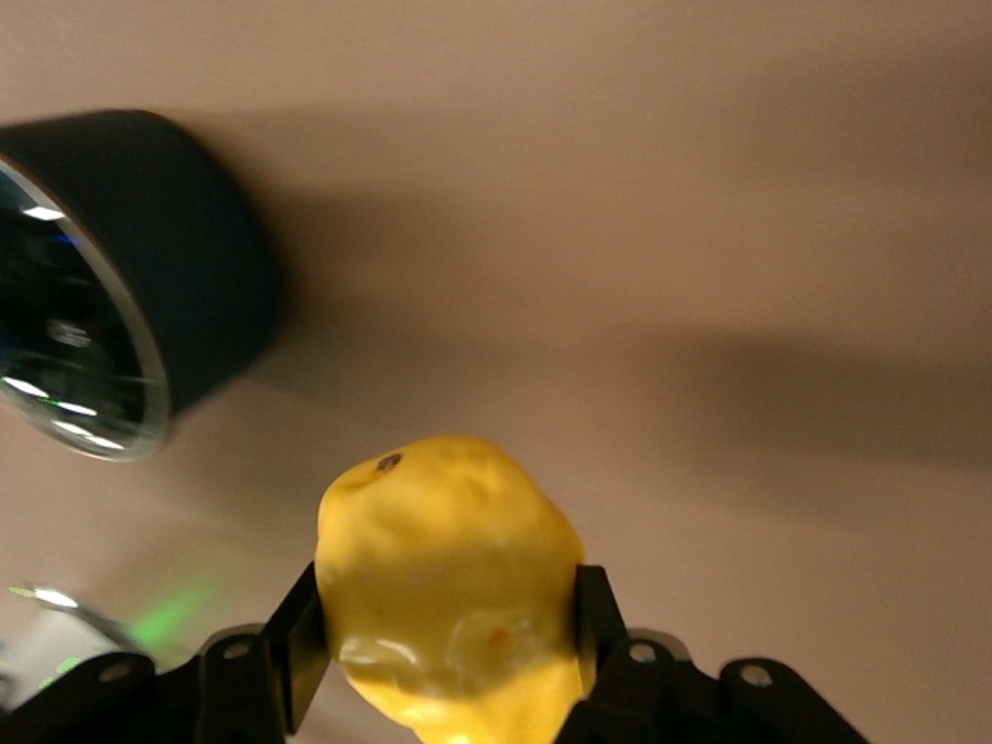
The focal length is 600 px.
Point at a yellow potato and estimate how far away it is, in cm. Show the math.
Position in the image: (450, 558)
Edge pixels: (320, 589), (572, 589)
Size in pixels = 572 - 320 = 252 px
Real size ≈ 5.7 cm
Depth = focal length × real size / size in pixels = 600 × 5.7 / 252 = 13.6 cm
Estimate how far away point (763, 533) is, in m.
0.278
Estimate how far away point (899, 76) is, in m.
0.178
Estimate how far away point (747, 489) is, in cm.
26.9
